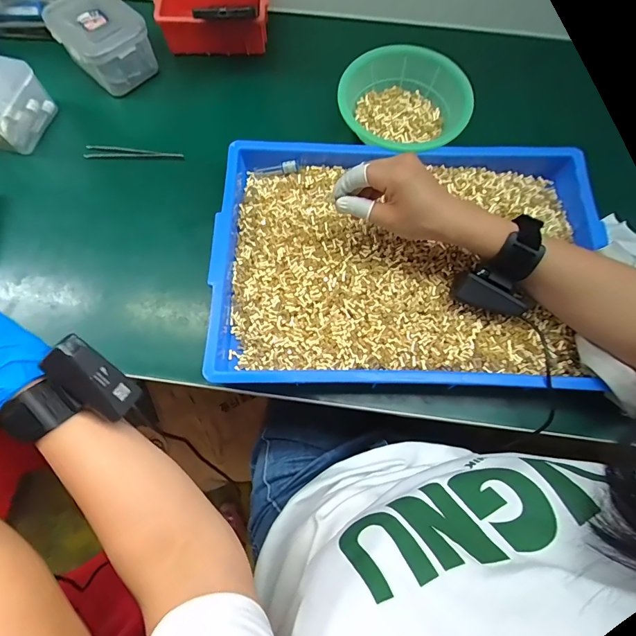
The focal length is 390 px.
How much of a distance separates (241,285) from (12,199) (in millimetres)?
329

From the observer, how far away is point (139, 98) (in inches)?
22.77

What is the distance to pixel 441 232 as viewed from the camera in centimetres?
36.1

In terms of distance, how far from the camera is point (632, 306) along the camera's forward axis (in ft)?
1.187

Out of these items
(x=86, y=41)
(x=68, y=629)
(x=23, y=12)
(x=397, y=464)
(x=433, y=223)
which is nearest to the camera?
(x=68, y=629)

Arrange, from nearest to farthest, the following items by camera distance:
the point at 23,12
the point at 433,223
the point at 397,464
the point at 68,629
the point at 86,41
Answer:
the point at 68,629 → the point at 433,223 → the point at 397,464 → the point at 86,41 → the point at 23,12

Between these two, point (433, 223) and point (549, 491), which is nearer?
point (549, 491)

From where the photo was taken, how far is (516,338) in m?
0.409

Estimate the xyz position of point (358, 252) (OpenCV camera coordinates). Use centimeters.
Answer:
(4.6, -7.4, 44.1)

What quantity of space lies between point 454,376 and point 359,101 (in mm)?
395

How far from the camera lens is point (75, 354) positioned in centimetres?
28.2

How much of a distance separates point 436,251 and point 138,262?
353 millimetres

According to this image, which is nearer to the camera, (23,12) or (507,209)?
(507,209)

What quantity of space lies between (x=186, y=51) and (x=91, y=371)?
507mm

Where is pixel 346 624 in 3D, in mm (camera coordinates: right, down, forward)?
(14, 154, 196)

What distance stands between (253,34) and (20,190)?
0.377m

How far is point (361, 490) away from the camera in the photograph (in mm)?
386

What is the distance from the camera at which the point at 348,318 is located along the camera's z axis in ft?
1.341

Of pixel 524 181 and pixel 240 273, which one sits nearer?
pixel 240 273

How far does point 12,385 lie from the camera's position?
0.288 m

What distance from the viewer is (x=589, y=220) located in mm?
474

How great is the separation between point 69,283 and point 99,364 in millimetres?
222

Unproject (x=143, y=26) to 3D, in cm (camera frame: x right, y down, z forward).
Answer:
(-22.7, -38.0, 50.9)
